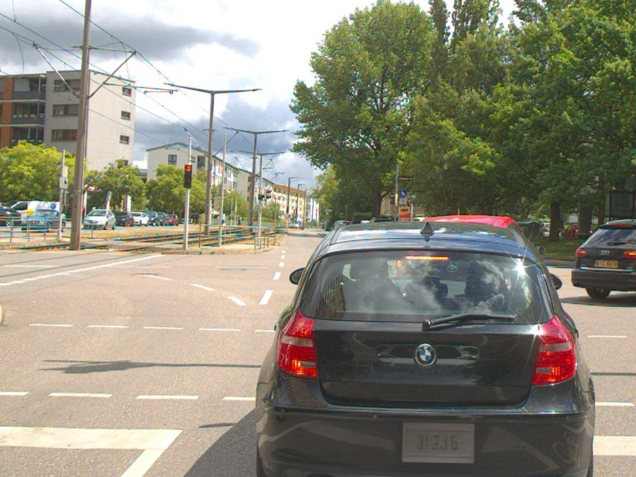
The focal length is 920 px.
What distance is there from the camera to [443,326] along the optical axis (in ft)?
13.4

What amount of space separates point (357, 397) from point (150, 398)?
3645mm

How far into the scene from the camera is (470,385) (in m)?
4.07

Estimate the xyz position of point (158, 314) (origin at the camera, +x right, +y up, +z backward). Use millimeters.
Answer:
(-2232, -1015, -13119)

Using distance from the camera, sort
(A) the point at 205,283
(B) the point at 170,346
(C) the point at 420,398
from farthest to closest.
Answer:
(A) the point at 205,283
(B) the point at 170,346
(C) the point at 420,398

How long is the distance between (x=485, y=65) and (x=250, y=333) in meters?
40.6

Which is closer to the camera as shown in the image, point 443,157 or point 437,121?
point 443,157

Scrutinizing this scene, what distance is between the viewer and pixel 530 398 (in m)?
4.16

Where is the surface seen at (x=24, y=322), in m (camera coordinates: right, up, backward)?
(-3.74, -1.02, -12.06)

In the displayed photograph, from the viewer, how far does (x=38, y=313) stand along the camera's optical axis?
42.4ft

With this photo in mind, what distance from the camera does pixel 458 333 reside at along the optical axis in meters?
4.04

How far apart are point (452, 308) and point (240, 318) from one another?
8.82m

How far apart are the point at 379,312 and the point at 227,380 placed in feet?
14.4

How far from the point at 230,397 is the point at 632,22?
36257 mm

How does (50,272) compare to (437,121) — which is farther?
(437,121)

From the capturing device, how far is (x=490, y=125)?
5463 cm

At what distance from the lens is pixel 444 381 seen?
405 centimetres

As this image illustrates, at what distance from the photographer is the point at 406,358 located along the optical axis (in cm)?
411

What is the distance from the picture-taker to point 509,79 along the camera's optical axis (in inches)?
1836

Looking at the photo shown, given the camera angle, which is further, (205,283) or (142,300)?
(205,283)

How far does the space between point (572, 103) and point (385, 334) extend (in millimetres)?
33697

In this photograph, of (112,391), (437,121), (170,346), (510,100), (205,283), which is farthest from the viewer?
(437,121)

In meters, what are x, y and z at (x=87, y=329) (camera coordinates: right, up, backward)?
(-2.79, -1.05, -11.45)
